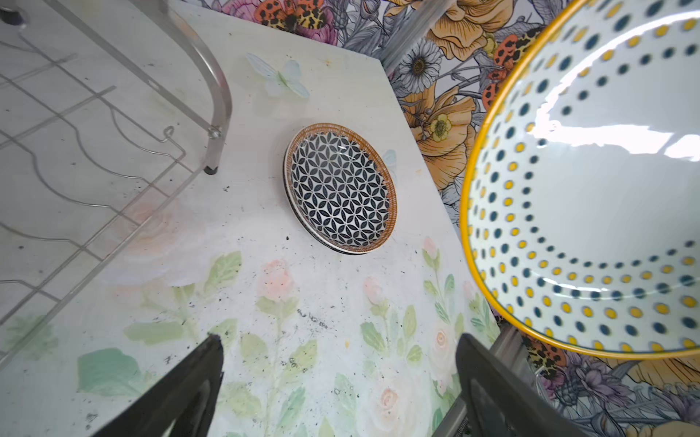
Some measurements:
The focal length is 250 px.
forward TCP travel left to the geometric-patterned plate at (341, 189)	32 cm.
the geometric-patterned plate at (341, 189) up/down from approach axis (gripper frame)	Down by 6 cm.
